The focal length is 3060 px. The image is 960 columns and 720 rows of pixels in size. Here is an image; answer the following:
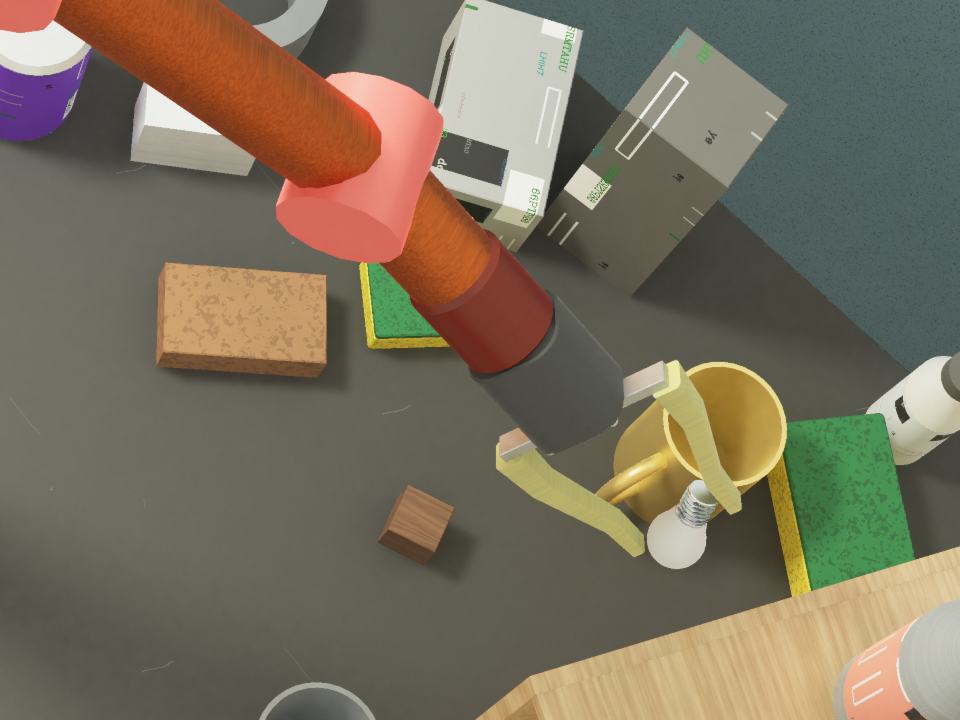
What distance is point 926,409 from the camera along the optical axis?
1.862 metres

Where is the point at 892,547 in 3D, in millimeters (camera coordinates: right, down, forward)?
(254, 115, 1883)

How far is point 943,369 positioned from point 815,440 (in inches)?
3.79

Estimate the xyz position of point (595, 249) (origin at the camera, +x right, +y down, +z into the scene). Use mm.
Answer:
(72, -69, 1908)

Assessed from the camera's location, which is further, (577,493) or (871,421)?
(871,421)

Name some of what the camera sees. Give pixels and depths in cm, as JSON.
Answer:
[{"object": "box", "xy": [502, 113], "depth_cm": 187.6}]

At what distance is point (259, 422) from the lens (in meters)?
1.845

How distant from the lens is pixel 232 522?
182.1cm

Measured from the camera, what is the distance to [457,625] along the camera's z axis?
1837 millimetres

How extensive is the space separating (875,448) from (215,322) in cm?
41.7

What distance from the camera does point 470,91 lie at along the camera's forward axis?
1.875 metres

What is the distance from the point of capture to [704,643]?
150.6 centimetres

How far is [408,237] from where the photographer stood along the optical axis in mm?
1323

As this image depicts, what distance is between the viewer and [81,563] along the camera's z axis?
1.791m

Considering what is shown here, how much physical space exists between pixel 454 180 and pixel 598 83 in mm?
715

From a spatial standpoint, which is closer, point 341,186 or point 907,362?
point 341,186

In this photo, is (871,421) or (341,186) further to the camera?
(871,421)

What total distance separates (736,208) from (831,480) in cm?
69.1
